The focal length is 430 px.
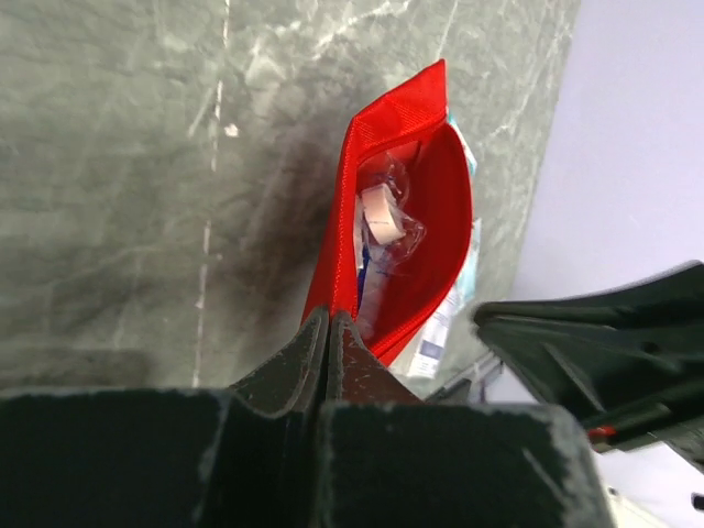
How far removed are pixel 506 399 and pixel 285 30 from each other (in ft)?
2.448

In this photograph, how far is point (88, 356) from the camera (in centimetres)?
17.4

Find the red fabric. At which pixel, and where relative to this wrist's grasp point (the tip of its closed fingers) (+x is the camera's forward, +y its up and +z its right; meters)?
(343,264), offset (0.004, 0.018, 0.004)

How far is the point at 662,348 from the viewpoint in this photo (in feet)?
0.655

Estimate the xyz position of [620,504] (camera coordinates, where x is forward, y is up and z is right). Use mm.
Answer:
(434, -242, 276)

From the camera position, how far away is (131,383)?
0.634 feet

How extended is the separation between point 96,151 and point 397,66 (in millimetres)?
210

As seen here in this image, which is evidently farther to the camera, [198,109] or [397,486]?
[198,109]

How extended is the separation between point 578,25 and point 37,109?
2.430 ft

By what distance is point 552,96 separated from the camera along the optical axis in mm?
616

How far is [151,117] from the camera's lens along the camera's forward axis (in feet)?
0.558

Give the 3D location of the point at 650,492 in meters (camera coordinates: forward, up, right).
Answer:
(0.659, -0.349, 0.464)

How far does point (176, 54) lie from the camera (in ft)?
0.564

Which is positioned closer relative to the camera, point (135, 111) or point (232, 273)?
point (135, 111)

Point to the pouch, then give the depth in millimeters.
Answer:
(440, 209), 231 millimeters

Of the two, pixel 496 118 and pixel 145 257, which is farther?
pixel 496 118

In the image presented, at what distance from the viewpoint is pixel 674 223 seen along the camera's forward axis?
0.603 metres

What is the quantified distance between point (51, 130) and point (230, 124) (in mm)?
75

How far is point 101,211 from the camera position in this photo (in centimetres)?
16.4
